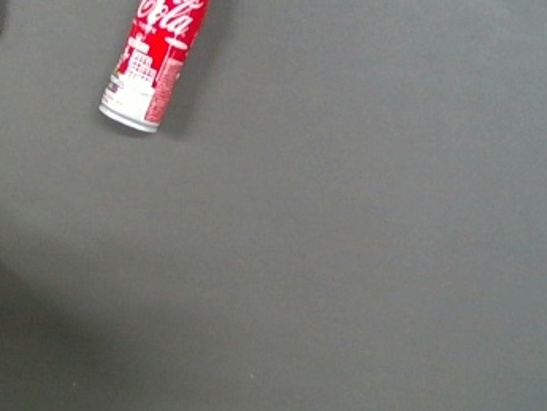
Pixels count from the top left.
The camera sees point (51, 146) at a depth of 55.0 cm.
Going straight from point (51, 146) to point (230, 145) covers 16.5 cm.
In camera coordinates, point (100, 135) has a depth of 54.7 cm.
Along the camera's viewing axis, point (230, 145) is 54.6 cm out.
